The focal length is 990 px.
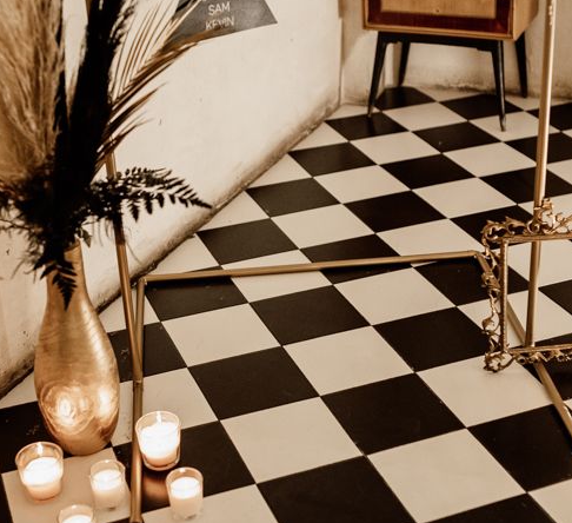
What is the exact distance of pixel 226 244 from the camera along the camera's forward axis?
11.2 feet

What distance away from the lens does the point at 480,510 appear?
7.26ft

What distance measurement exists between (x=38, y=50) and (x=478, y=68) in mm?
3046

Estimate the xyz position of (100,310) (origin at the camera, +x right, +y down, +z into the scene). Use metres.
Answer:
(-0.57, 0.15, 3.06)

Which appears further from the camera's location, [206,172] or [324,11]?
[324,11]

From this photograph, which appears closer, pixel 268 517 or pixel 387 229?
pixel 268 517

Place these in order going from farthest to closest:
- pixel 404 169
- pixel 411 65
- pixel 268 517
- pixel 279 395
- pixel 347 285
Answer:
pixel 411 65 > pixel 404 169 > pixel 347 285 > pixel 279 395 > pixel 268 517

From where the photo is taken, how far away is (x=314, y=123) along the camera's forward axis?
431 cm

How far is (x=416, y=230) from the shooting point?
342 cm

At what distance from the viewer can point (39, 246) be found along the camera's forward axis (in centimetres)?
217

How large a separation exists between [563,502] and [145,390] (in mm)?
1103

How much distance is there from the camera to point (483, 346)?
2.79 metres

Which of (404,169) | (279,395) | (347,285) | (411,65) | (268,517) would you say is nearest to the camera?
(268,517)

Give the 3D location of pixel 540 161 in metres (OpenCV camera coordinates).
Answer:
(0.63, -0.25, 2.47)

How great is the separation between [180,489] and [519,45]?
116 inches

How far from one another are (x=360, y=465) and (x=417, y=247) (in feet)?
3.68

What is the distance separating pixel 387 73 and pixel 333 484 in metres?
2.77

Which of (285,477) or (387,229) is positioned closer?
(285,477)

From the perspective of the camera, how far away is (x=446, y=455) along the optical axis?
2.38 meters

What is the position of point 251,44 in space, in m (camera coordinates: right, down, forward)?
(-0.13, -0.80, 3.66)

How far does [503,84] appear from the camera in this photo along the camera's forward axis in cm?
414

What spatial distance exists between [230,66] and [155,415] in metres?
1.59

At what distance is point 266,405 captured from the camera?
102 inches
